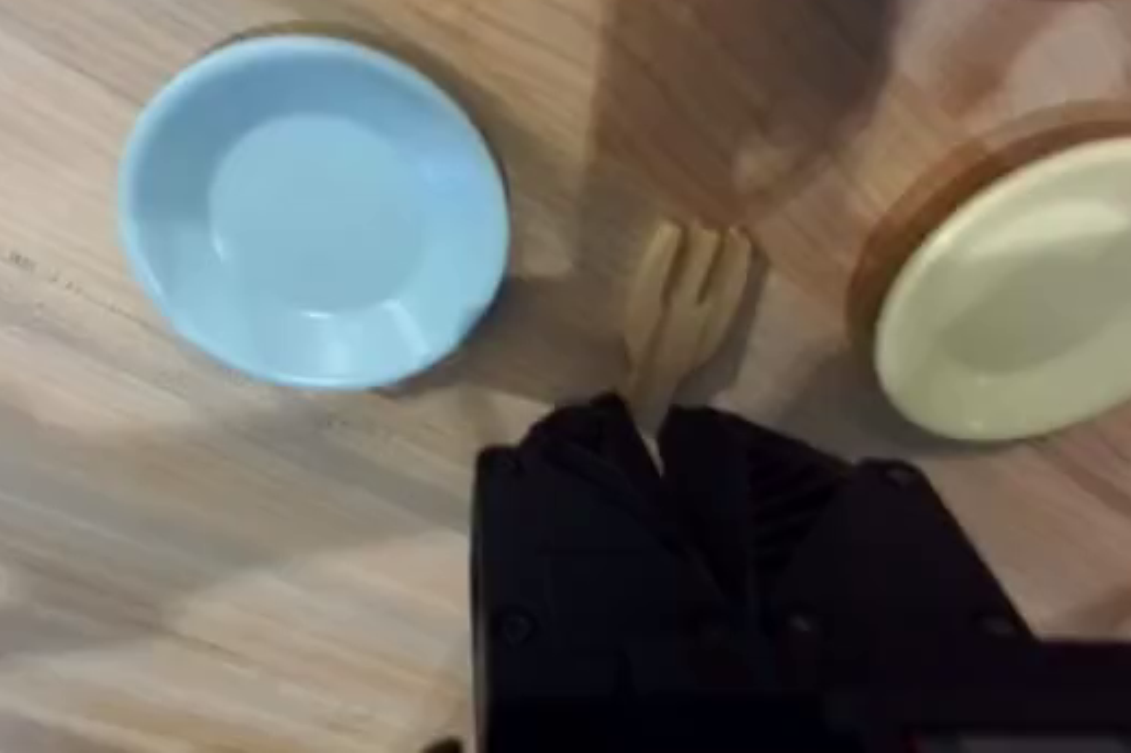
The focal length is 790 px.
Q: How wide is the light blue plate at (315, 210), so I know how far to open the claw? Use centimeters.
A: 7.8 cm
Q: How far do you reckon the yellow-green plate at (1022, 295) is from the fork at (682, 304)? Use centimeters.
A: 8.1 cm
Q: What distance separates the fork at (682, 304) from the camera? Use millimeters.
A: 187 mm
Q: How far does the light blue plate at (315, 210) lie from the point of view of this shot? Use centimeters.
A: 16.9 cm
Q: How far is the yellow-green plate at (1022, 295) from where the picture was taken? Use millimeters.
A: 188 mm
